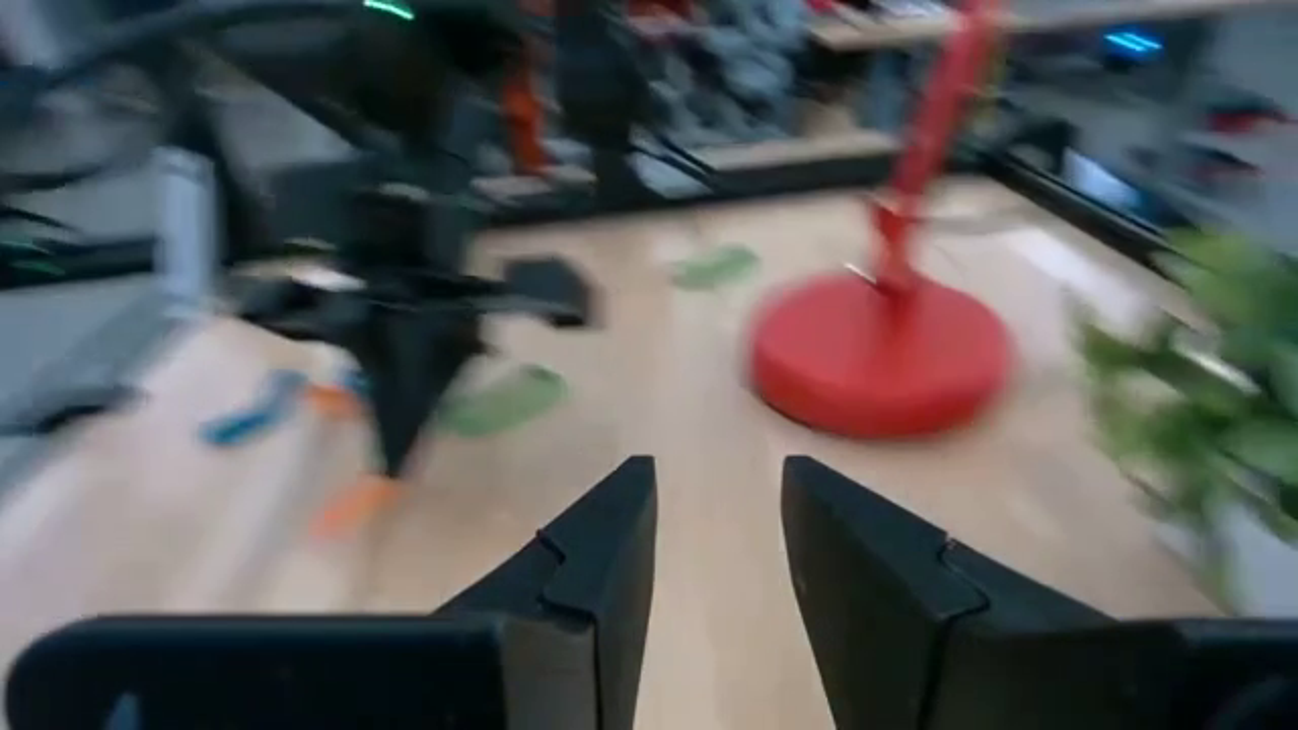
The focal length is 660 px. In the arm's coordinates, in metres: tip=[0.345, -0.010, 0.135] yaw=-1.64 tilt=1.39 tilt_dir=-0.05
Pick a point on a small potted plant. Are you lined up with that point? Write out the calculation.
Small potted plant: pixel (1191, 384)
Spot straight below the gripper: below the picture
Offset right in the picture ≈ 0.151 m
Offset up in the picture ≈ 0.087 m
Picture right, in the arm's axes = (cos(yaw), sin(yaw)) = (cos(-1.64), sin(-1.64)) = (-0.069, -0.998)
Picture up, in the arm's axes = (-sin(yaw), cos(yaw)) = (0.998, -0.069)
Move = offset right × picture right + offset up × picture up = 0.151 × (-0.069, -0.998) + 0.087 × (0.998, -0.069) = (0.076, -0.157) m
Goal = tip + move = (0.345, -0.010) + (0.076, -0.157) = (0.421, -0.167) m
Length of the move = √(0.076² + (-0.157)²) = 0.174 m
Lined up (within 0.02 m)? 0.174 ≥ 0.02, so no
